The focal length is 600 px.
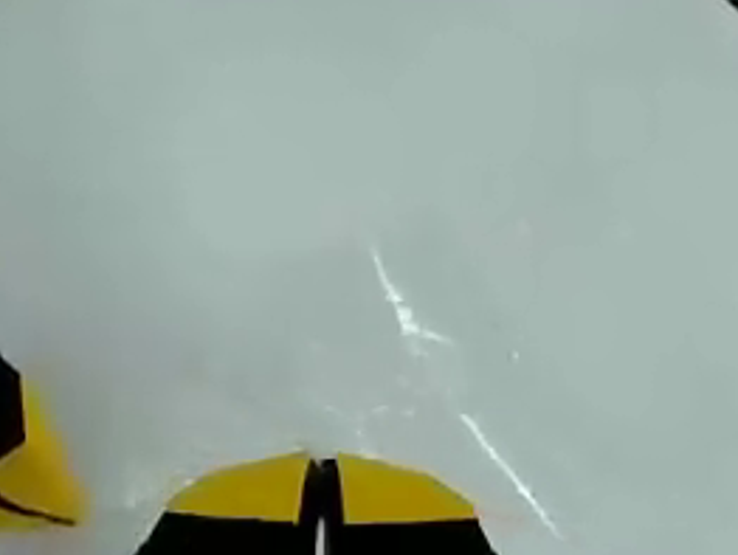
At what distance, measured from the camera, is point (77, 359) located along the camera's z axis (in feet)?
0.751

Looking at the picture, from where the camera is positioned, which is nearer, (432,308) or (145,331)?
(145,331)

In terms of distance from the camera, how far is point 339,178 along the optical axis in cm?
33.4

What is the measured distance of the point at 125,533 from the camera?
19.6 cm

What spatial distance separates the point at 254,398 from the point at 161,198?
118 millimetres

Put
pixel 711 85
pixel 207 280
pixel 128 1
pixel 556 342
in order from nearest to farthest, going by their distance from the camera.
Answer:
pixel 207 280
pixel 556 342
pixel 128 1
pixel 711 85

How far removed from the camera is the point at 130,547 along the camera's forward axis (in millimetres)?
193

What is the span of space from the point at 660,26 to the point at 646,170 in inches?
14.00

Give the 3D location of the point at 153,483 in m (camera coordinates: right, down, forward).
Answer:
(-0.080, 0.083, 0.211)

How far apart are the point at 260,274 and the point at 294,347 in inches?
1.64

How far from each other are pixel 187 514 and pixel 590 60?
551mm

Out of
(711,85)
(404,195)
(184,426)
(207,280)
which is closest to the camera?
(184,426)

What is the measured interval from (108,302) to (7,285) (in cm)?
5.0

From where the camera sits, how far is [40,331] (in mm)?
230

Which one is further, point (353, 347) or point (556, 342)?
point (556, 342)

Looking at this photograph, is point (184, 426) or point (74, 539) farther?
point (184, 426)

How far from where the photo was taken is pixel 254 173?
1.045 ft

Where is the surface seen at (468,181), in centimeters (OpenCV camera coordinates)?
(6.2, -5.8, 36.1)

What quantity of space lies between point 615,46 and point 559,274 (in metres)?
0.363

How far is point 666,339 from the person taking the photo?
12.89 inches

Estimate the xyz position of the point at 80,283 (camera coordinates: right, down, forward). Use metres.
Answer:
(-0.131, 0.007, 0.249)

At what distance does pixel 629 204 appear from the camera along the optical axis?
39.5cm

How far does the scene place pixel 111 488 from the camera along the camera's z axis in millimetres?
204
